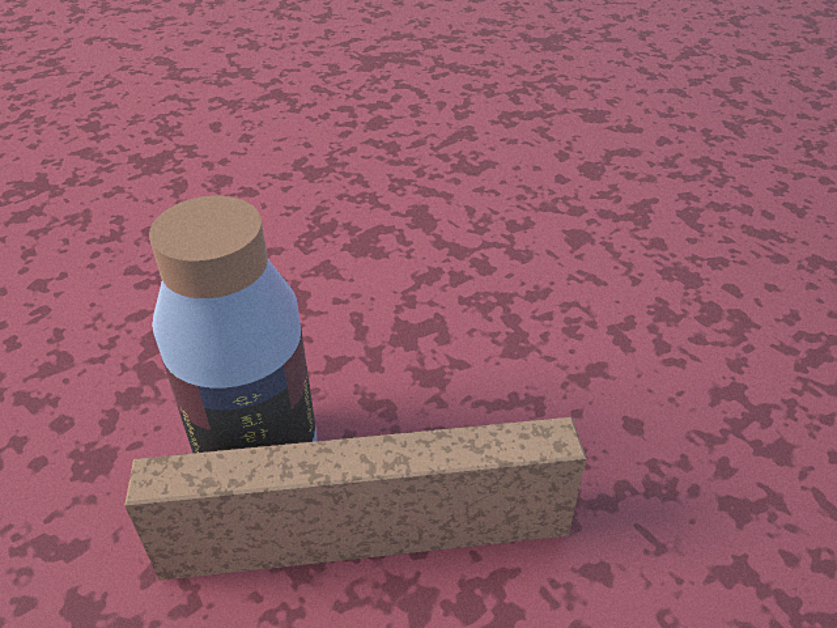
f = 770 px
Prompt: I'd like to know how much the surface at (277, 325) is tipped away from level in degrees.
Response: About 67°.

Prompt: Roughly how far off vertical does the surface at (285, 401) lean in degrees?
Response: About 0°.

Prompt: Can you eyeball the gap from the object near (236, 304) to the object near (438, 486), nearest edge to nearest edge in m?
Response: About 0.008 metres.

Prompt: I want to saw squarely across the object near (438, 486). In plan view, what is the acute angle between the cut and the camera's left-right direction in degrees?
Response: About 83°.

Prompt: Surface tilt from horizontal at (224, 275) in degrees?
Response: About 90°.

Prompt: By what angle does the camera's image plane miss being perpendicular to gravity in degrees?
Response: About 48°.

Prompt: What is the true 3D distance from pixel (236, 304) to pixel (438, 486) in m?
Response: About 0.079 metres.

